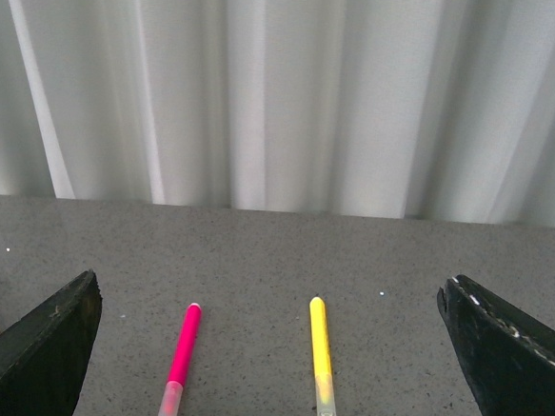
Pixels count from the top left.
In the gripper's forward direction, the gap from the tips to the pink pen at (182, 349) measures 22.1 centimetres.
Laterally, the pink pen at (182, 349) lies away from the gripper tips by 6.0 centimetres to the left.
